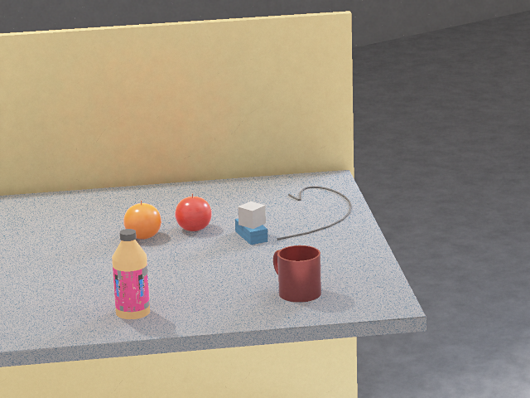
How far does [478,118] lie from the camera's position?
6197mm

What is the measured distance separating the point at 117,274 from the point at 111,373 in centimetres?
90.1

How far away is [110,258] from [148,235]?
0.109m

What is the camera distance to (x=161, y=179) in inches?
151.51

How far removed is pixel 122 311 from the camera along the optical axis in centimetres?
316.5

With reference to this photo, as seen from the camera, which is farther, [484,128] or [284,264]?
[484,128]

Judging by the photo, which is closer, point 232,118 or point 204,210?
point 204,210

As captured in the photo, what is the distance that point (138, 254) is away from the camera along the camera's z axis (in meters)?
3.136

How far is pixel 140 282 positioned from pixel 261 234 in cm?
41.8

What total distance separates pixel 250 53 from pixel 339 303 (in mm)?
791

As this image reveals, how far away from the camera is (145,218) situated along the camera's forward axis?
3.500 metres

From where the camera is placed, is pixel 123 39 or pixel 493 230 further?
pixel 493 230

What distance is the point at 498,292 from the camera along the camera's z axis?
4744 mm

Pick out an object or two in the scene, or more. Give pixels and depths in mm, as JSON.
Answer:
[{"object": "bottle", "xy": [130, 278], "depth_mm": 3137}]

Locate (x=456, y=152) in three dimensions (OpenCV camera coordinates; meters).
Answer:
(0.660, -0.158, 5.855)

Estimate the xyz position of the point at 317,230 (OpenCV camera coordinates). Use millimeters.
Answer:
(110, 67, 3549)

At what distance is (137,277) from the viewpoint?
3140 millimetres

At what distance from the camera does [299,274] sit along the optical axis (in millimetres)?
3193
